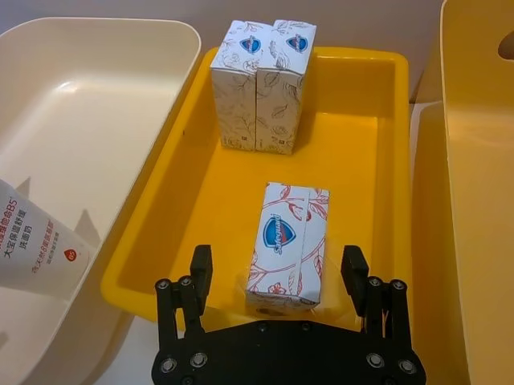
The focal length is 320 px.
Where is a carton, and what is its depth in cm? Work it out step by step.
Pixel: (286, 269)
Endpoints: (254, 245), (323, 253)
Apparent size = √((323 − 254)² + (253 − 245)²) = 69 px
Real size ≈ 3.4 cm
Depth = focal length × real size ÷ apparent size = 320 × 3.4 ÷ 69 = 15.8 cm
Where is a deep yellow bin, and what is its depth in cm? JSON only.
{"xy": [202, 196], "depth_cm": 29.5}
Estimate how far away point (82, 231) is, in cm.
29.5
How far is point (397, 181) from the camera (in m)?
0.204
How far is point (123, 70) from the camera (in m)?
0.381
